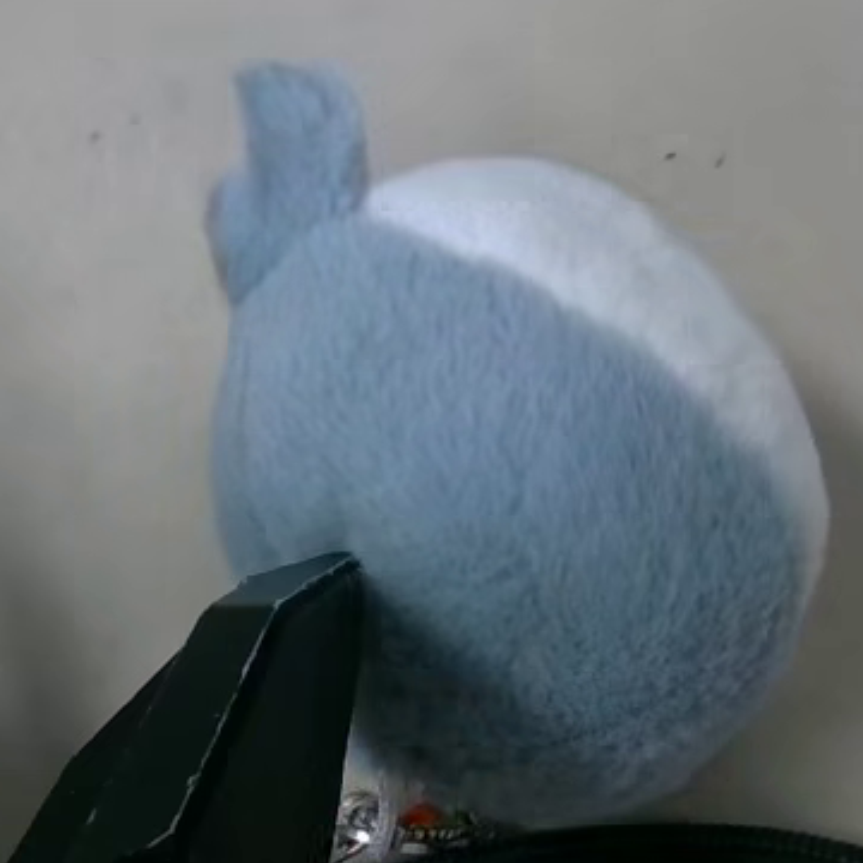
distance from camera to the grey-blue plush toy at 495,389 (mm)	90
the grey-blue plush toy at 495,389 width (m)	0.06
